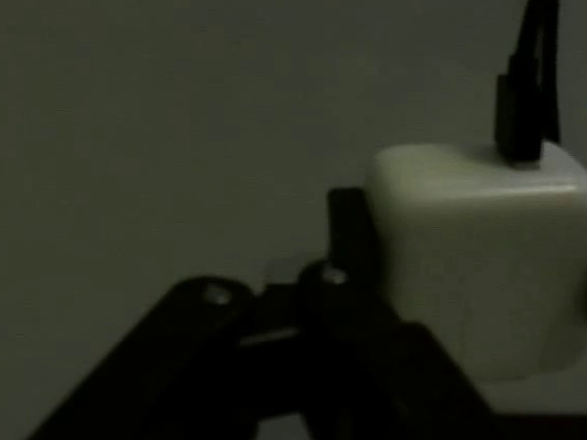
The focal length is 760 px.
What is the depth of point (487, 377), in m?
0.157
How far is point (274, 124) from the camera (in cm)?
19.1
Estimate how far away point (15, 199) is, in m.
0.189
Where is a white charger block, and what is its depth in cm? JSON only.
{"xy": [490, 226], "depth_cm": 14.6}
